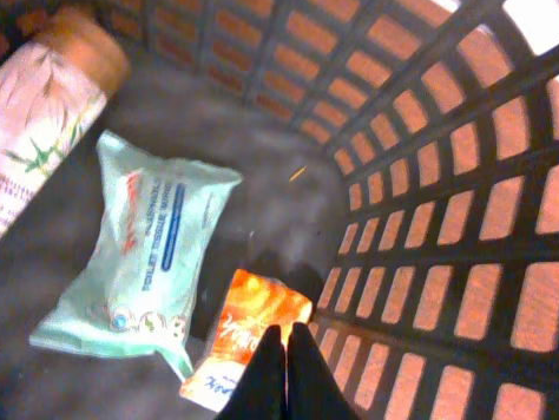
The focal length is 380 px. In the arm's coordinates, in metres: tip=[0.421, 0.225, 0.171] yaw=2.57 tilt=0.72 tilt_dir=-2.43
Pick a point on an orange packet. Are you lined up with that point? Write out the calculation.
Orange packet: at (263, 303)
Where the gripper would land if lowered vertically: (233, 317)
Error right in the picture ~ 0.018 m
Error up in the picture ~ 0.008 m
Picture right, in the arm's axes = (cos(yaw), sin(yaw)) = (cos(2.57), sin(2.57)) = (-0.841, 0.541)
Picture up, in the arm's axes = (-sin(yaw), cos(yaw)) = (-0.541, -0.841)
Move = error right * picture right + error up * picture up = 0.018 * (-0.841, 0.541) + 0.008 * (-0.541, -0.841) = (-0.019, 0.003) m
Target = tip + move = (0.421, 0.225) + (-0.019, 0.003) = (0.402, 0.228) m
Length of the move = sqrt((-0.019)**2 + 0.003**2) = 0.019 m
Lined up (within 0.02 m)? 0.019 < 0.02, so yes
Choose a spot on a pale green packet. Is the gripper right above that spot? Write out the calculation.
Pale green packet: at (119, 315)
Where the gripper would land if lowered vertically: (233, 317)
Error right in the picture ~ -0.058 m
Error up in the picture ~ 0.002 m
Picture right, in the arm's axes = (cos(yaw), sin(yaw)) = (cos(2.57), sin(2.57)) = (-0.841, 0.541)
Picture up, in the arm's axes = (-sin(yaw), cos(yaw)) = (-0.541, -0.841)
Move = error right * picture right + error up * picture up = -0.058 * (-0.841, 0.541) + 0.002 * (-0.541, -0.841) = (0.048, -0.033) m
Target = tip + move = (0.421, 0.225) + (0.048, -0.033) = (0.469, 0.192) m
Length of the move = sqrt(0.048**2 + (-0.033)**2) = 0.058 m
Lined up (within 0.02 m)? 0.058 >= 0.02, so no
